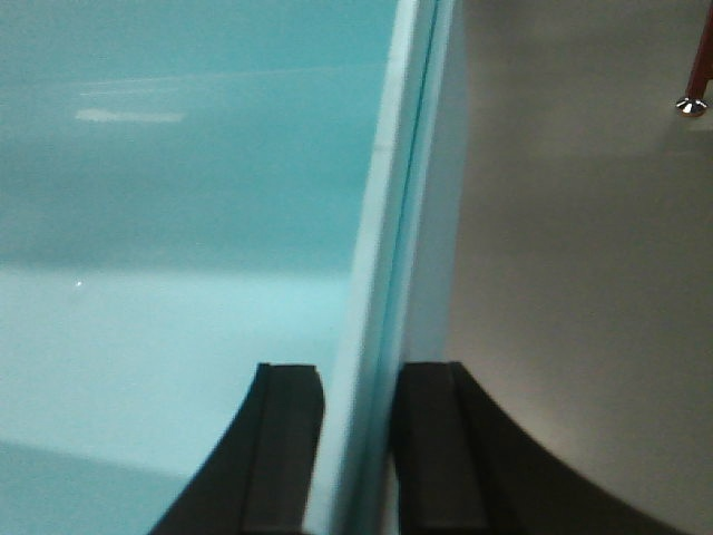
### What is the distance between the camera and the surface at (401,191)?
The surface at (401,191) sits about 0.131 m away.

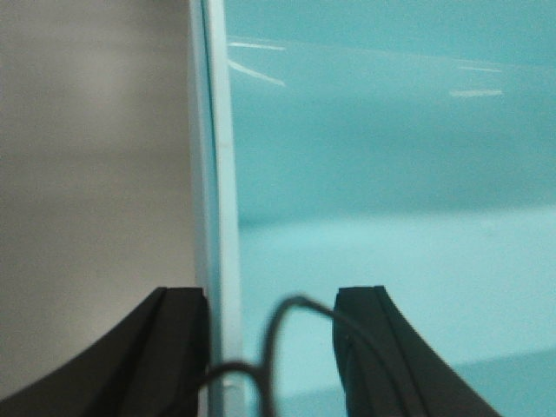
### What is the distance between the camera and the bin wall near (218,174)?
The bin wall near (218,174) sits about 0.108 m away.

